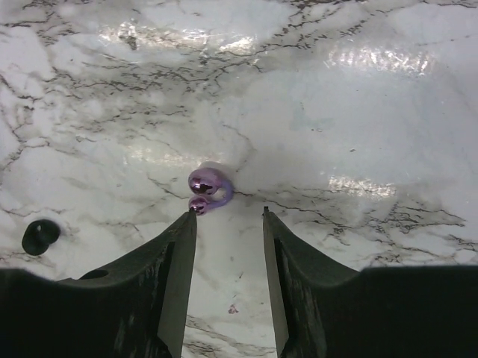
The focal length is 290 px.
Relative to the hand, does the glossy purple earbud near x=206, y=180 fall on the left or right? left
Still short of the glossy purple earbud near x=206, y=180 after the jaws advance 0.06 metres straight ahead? No.
